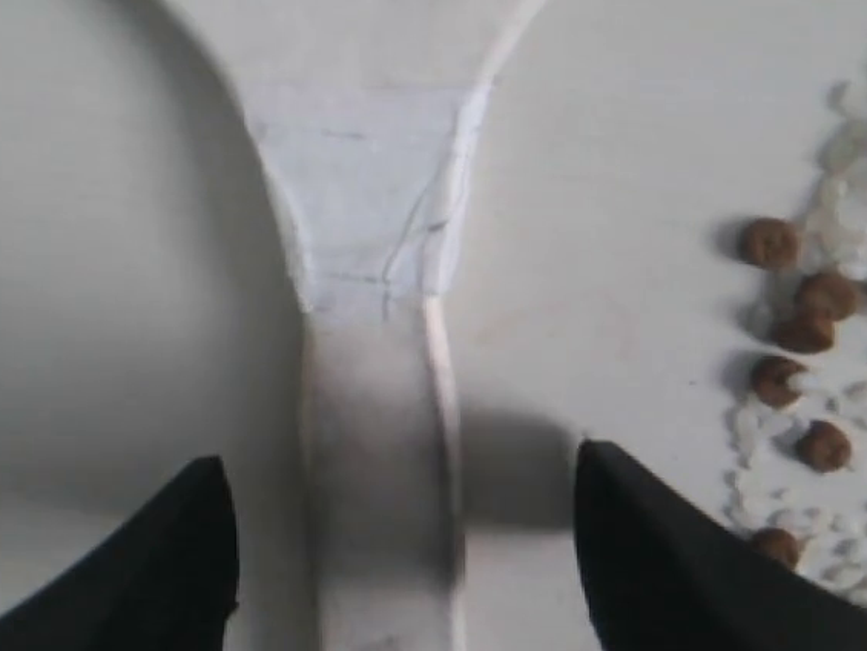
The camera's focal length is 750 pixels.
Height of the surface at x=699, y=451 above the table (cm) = 0
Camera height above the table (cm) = 12
